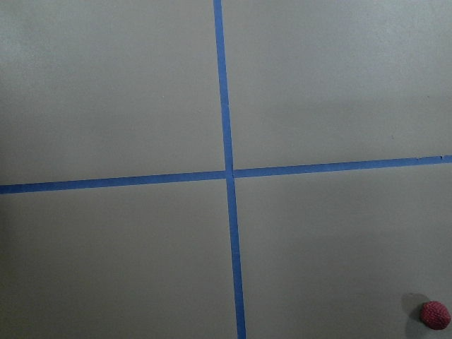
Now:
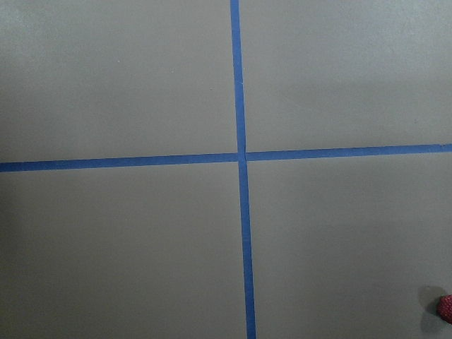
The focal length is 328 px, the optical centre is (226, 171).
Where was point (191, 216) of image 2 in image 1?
[182, 231]
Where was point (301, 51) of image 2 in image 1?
[283, 75]
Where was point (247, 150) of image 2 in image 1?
[234, 168]
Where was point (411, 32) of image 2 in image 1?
[385, 54]
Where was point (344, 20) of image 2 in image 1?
[321, 45]
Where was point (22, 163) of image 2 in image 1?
[22, 185]
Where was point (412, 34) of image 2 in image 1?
[385, 56]
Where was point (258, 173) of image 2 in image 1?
[245, 189]
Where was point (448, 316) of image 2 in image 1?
[430, 321]
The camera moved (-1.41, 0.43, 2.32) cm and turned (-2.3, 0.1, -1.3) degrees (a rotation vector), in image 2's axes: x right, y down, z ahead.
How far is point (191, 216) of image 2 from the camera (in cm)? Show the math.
In image 1: (182, 231)
Lens distortion: small
Corrected for the turn = (182, 231) rotated by (2.3, -0.1, 1.3) degrees = (181, 216)
Shift in x = 181 - 191 = -10 px
Pixels from centre = 181 - 226 = -45 px
Depth = (focal length × move right - pixels from centre × move ahead) / shift = (328 × (-1.41) - (-45) × 2.32) / (-10) = (-462.48 - (-104.4)) / (-10) = -358.08 / (-10) = 35.8 cm
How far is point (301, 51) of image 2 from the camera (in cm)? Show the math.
In image 1: (283, 75)
Lens distortion: small
Corrected for the turn = (283, 75) rotated by (2.3, -0.1, 1.3) degrees = (285, 62)
Shift in x = 285 - 301 = -16 px
Pixels from centre = 285 - 226 = 59 px
Depth = (focal length × move right - pixels from centre × move ahead) / shift = (328 × (-1.41) - 59 × 2.32) / (-16) = (-462.48 - 136.88) / (-16) = -599.36 / (-16) = 37.5 cm
